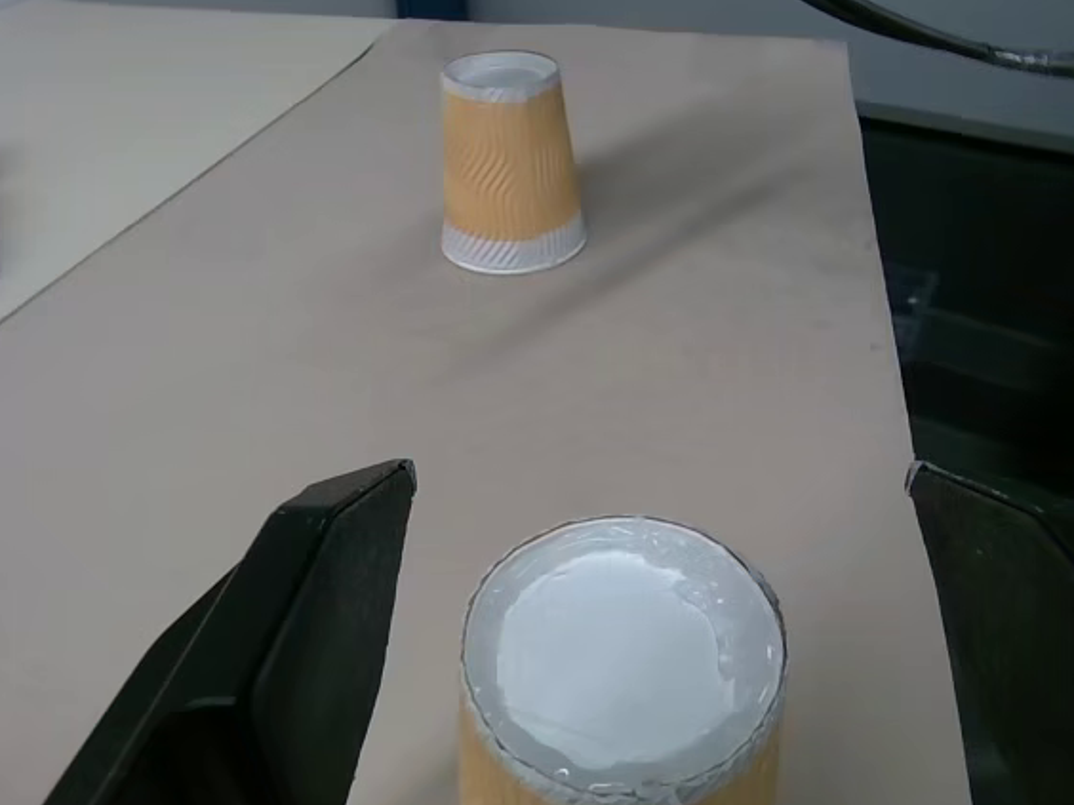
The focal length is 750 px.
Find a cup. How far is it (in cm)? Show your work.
Position in the image: (513, 219)
Endpoints: (514, 52), (514, 273)
Size in pixels = 273 − 52 = 221 px
Physical size ≈ 9.8 cm
Depth = focal length × physical size / size in pixels = 750 × 9.8 / 221 = 33.3 cm
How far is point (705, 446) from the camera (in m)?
0.271
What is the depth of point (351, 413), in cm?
28.4
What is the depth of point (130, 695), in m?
0.061
